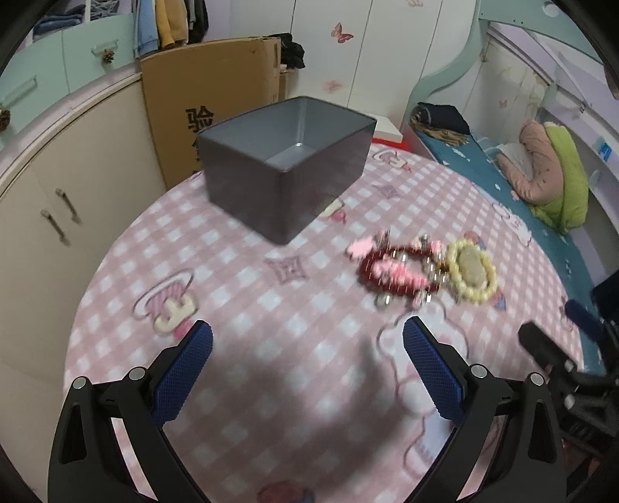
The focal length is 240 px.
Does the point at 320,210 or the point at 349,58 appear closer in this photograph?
the point at 320,210

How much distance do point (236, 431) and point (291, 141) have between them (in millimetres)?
291

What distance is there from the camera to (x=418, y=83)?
1042 mm

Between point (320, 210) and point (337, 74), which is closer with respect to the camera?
point (320, 210)

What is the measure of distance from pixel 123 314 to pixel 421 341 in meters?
0.185

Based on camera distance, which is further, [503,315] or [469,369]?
[503,315]

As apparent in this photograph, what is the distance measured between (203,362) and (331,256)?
0.118 m

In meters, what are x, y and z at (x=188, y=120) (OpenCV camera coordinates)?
(-0.398, -0.469, 0.648)

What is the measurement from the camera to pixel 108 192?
0.525m

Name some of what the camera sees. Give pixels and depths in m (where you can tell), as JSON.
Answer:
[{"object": "pink checked tablecloth", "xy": [240, 279], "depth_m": 0.160}, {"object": "grey open box", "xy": [286, 170], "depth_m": 0.136}, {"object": "pale yellow bead bracelet", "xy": [474, 271]}, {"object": "cardboard box", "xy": [217, 101], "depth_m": 0.602}]

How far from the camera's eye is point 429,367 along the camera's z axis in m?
0.080

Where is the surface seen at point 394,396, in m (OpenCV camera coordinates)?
(0.055, 0.085, 0.122)

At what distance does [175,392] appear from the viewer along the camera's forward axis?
68 millimetres

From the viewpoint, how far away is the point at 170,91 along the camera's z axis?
0.543 m

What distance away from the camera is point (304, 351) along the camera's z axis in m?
0.136

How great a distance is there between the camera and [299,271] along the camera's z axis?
0.169 meters

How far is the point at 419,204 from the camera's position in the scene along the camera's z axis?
0.759 ft

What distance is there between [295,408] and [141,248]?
0.551 feet
